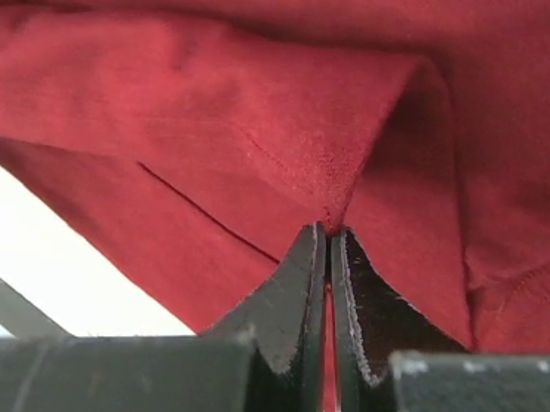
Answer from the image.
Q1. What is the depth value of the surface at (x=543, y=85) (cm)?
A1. 13.0 cm

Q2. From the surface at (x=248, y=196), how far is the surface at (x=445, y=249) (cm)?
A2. 8.0 cm

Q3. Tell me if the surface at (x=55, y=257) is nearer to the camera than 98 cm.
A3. yes

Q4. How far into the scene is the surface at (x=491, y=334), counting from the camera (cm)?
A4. 18.7 cm

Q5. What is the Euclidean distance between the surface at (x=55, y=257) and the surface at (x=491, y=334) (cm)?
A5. 33.7 cm

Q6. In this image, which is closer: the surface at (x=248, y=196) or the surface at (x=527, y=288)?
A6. the surface at (x=527, y=288)

